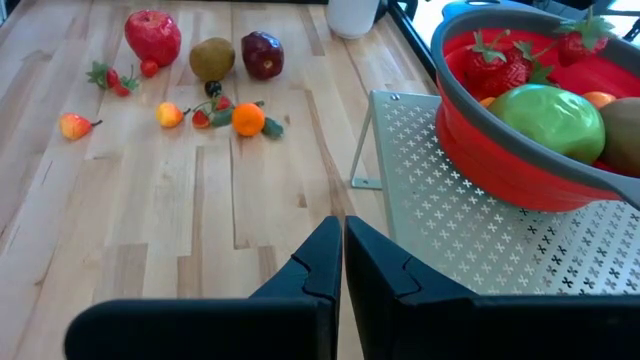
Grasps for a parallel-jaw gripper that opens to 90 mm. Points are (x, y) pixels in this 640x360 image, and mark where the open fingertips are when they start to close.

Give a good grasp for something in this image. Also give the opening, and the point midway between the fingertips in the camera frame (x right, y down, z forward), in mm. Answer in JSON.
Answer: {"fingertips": [[236, 53], [289, 56]], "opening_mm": 84, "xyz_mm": [-86, -199, 518]}

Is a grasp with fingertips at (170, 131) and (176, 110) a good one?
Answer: Yes

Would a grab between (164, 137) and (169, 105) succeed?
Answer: Yes

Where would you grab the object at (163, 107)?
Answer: [[157, 137], [183, 106]]

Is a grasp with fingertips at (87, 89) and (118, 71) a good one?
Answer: Yes

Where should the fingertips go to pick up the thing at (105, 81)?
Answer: [[104, 91], [121, 73]]

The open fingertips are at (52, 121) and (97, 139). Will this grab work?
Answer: Yes

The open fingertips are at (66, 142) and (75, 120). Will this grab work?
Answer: Yes

